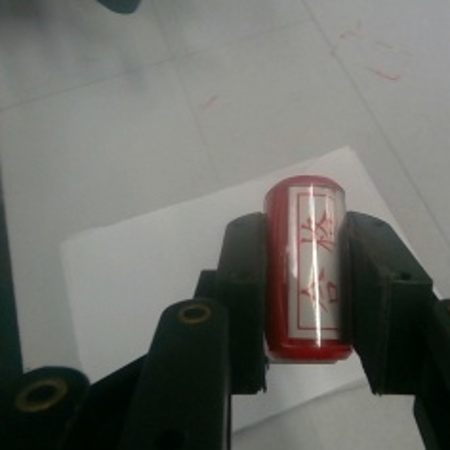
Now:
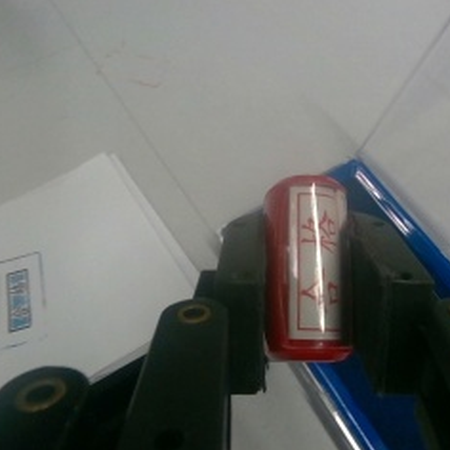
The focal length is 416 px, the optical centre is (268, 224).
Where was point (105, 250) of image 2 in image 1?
hidden
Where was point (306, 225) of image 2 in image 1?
moved
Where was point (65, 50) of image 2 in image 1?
[299, 24]
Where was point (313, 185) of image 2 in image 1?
moved
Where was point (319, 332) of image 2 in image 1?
moved
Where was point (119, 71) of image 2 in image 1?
[355, 56]
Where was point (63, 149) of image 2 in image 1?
[298, 135]
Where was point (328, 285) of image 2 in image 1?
moved
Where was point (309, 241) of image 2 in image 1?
moved
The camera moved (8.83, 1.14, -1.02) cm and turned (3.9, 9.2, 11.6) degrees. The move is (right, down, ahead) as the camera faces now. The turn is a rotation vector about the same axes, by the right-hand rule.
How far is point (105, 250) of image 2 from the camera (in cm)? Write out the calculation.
In image 1: hidden, so can't triangulate
Estimated depth ≈ 20.3 cm
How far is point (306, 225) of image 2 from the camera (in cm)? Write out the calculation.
In image 1: it moved, so can't triangulate
Estimated depth ≈ 9.5 cm
